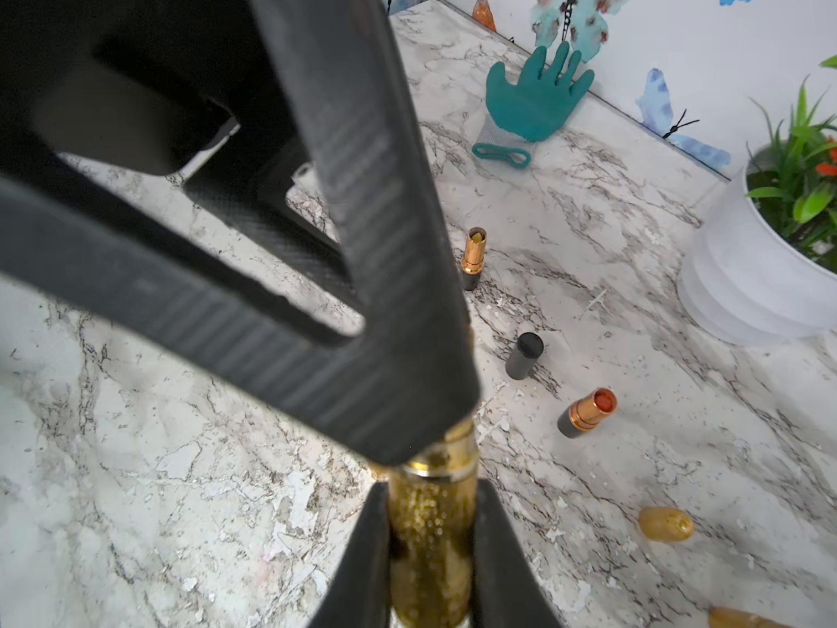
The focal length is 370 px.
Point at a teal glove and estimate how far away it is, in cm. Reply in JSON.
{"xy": [531, 107], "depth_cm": 45.7}
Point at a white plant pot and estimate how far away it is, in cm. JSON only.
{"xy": [757, 294], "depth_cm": 26.2}
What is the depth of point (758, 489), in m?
0.269
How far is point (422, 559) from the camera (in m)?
0.073
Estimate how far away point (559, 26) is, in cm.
52.0
